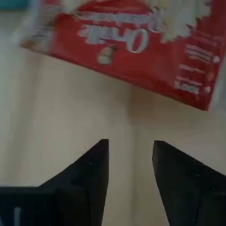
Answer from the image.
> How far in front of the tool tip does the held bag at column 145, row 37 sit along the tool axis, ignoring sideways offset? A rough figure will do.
0.04 meters
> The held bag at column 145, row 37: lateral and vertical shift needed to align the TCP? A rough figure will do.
0.01 meters to the right, 0.06 meters up
